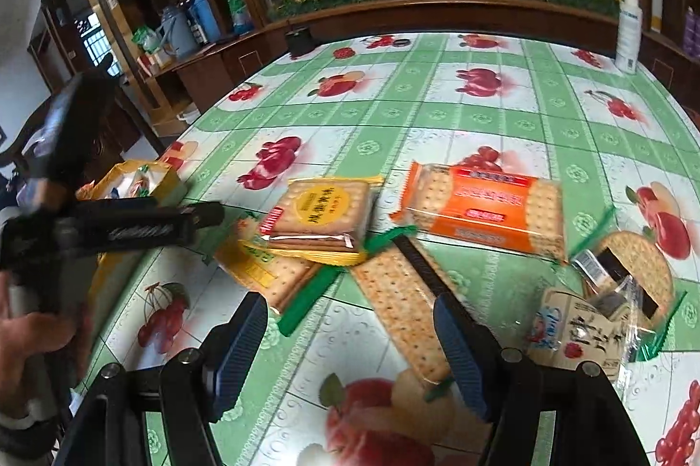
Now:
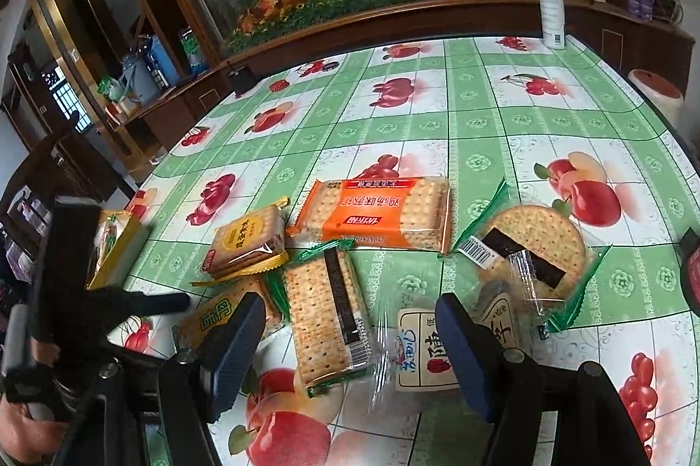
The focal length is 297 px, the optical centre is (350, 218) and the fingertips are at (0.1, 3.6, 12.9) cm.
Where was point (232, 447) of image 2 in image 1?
out of view
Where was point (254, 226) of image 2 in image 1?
[338, 201]
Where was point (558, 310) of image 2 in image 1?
[650, 340]
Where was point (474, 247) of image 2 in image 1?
[589, 262]
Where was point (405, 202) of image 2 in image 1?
[526, 202]
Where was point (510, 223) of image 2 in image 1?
[619, 246]
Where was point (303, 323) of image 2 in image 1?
[408, 320]
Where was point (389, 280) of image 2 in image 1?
[503, 286]
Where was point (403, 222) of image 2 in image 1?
[529, 224]
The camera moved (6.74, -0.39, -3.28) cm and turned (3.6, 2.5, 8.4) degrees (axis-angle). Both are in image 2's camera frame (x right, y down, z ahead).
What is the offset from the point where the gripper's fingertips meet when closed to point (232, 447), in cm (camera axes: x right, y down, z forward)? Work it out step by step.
Same point in image 1: out of view, so can't triangulate
Depth ~ 14.1 cm
Right of the camera ~ -7.7 cm
Down from the camera ~ 15.1 cm
Offset = (right, down, depth) - fingertips = (-7.7, 15.1, 14.1) - (0.1, 3.6, 12.9) = (-7.8, 11.5, 1.2) cm
Is that point where the fingertips would close? no
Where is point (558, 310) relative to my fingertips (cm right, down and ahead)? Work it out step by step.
Same point in image 1: (650, 340)
Lens distortion: too large to triangulate
Depth ~ 12.7 cm
Right of the camera ~ 11.4 cm
Down from the camera ~ 5.0 cm
Offset = (right, down, depth) - fingertips = (11.4, 5.0, 12.7) - (0.1, 3.6, 12.9) = (11.3, 1.4, -0.2) cm
Is that point where the fingertips would close? no
